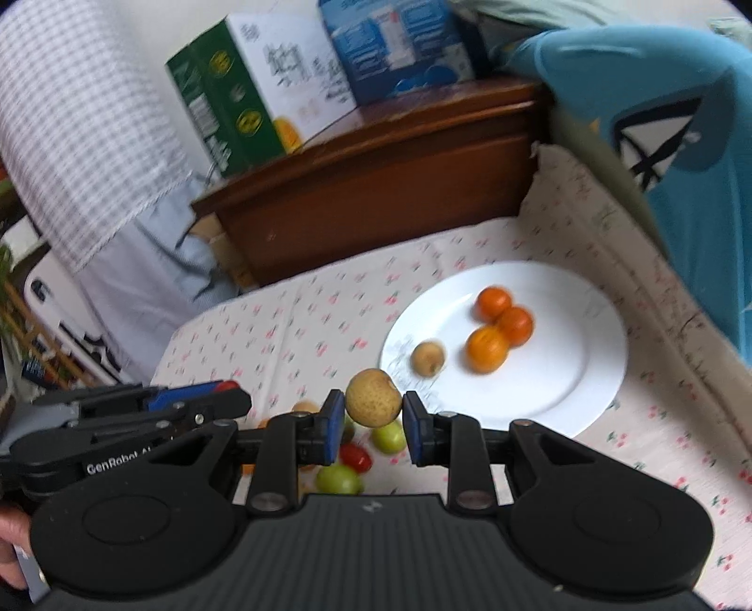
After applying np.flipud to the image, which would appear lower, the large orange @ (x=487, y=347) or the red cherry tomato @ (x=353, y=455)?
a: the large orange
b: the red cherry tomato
a
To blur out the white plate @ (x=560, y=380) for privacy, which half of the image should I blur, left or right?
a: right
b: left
a
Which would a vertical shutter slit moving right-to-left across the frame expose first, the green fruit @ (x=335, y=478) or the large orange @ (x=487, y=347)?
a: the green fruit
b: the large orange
b
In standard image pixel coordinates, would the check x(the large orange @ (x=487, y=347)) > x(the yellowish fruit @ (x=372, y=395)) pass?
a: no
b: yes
b
